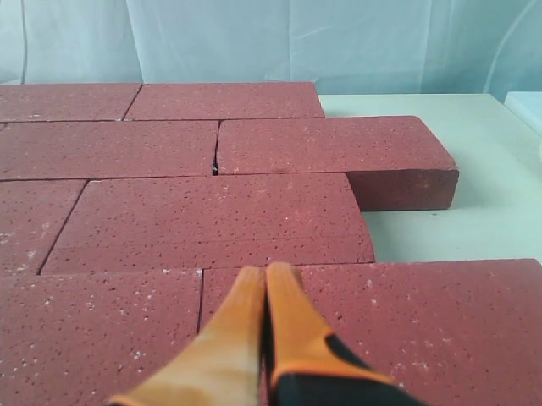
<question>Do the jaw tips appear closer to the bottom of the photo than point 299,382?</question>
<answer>Nope.</answer>
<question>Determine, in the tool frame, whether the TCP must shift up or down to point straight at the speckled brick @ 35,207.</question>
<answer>It's down.</answer>
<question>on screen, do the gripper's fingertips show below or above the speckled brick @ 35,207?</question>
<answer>The gripper's fingertips appear below the speckled brick @ 35,207 in the shot.</answer>
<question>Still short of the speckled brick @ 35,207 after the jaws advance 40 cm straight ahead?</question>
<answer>nope</answer>
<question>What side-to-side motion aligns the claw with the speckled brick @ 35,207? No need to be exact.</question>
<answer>About 0.19 m to the left, I think.</answer>
